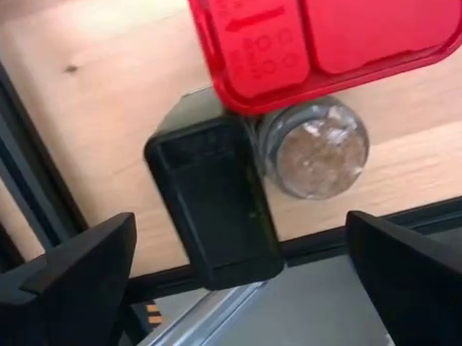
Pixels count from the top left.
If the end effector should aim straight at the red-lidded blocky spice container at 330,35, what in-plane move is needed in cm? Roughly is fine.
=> Adjust 2 centimeters right and 6 centimeters up.
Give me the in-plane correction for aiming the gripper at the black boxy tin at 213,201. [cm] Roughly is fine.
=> Roughly 1 centimeter left and 1 centimeter up.
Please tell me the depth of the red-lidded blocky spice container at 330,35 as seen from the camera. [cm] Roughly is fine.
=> 8 centimeters, roughly.
